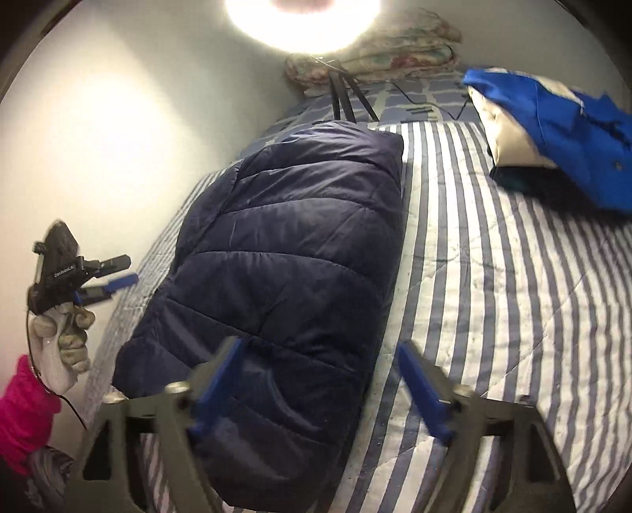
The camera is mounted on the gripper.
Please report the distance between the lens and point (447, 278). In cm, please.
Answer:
Approximately 18.9 cm.
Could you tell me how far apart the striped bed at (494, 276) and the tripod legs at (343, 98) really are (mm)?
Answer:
Approximately 445 mm.
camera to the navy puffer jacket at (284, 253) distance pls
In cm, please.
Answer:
Approximately 18.1 cm.
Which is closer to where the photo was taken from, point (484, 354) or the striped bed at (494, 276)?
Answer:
Point (484, 354).
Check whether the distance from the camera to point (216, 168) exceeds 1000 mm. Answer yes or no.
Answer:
No.
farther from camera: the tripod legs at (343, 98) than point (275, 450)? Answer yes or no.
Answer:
Yes.
